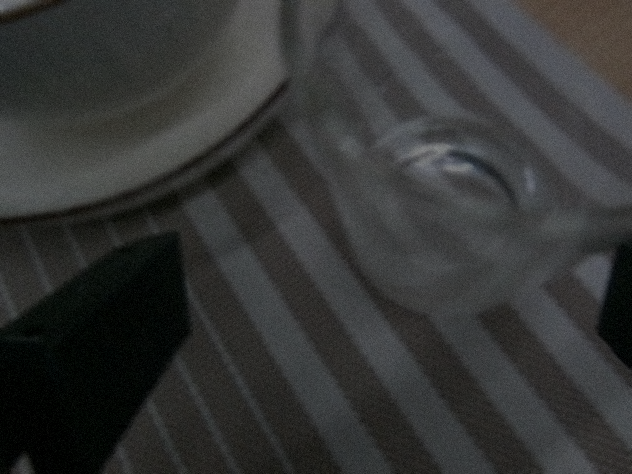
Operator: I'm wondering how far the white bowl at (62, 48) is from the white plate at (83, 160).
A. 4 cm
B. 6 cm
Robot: B
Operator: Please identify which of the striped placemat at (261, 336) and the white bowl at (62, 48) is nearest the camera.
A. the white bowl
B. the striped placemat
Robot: A
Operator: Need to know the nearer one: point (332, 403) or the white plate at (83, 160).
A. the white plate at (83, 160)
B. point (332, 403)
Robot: B
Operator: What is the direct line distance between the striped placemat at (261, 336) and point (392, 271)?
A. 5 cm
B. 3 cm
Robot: A
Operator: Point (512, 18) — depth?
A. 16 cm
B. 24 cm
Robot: A
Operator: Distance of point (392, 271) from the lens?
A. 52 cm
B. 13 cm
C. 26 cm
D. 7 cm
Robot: B
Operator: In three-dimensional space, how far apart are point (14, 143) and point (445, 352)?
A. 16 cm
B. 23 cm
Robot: A
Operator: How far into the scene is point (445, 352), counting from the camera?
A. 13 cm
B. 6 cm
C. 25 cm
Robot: A
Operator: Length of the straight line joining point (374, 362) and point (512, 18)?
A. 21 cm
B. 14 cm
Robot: B
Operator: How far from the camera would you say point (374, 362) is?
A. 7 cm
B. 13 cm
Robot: B
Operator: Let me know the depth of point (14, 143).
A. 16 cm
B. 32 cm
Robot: A
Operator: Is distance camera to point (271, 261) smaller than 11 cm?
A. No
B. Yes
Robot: A
